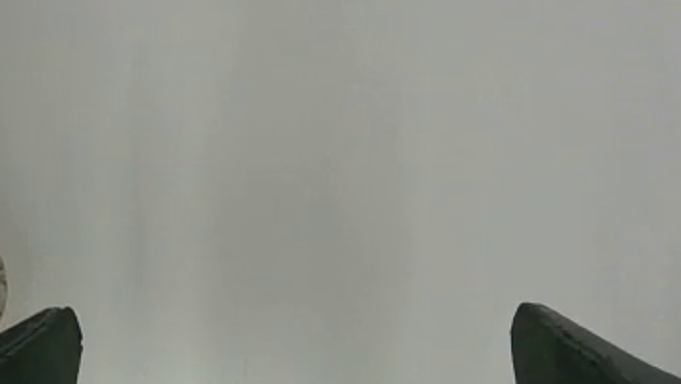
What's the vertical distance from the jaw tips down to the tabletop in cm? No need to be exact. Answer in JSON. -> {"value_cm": 24}
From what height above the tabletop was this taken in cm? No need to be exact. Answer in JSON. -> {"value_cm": 38}
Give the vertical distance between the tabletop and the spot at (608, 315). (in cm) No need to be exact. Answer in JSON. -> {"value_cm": 0}
